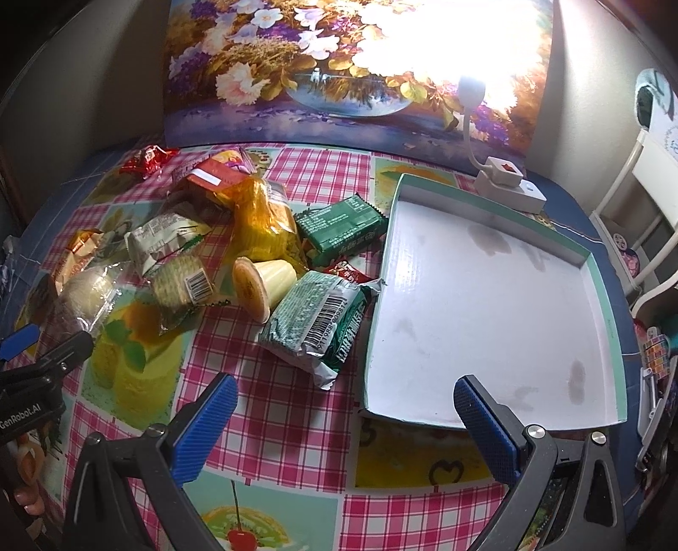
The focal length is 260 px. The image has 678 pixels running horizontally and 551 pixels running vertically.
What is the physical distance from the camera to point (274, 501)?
123 millimetres

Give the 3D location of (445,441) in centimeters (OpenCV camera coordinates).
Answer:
(7.1, 9.9, 15.1)

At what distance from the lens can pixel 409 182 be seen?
0.817 feet

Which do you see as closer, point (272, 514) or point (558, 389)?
point (272, 514)

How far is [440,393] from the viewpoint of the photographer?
167 millimetres

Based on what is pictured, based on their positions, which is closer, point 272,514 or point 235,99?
point 272,514

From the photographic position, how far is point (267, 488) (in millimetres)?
128

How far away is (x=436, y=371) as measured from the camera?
175mm

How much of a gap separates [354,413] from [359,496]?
2.25 inches

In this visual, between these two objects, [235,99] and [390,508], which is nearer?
[390,508]

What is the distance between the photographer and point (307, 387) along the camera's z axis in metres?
0.166

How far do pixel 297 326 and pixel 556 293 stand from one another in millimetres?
280

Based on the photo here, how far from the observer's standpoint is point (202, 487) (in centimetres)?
12.0

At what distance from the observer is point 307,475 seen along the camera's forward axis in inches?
5.32

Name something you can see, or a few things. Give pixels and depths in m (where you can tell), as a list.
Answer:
- lamp (509, 182): 0.268 m
- white chair (648, 204)
- jelly cup (265, 282): 0.168 m
- flower painting (339, 72)
- green packet (322, 322): 0.143 m
- white tray (487, 305): 0.207 m

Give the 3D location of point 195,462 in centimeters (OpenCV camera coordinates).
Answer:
(-5.0, 5.5, 6.4)

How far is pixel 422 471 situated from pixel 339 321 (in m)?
0.116

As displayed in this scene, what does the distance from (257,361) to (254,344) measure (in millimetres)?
13
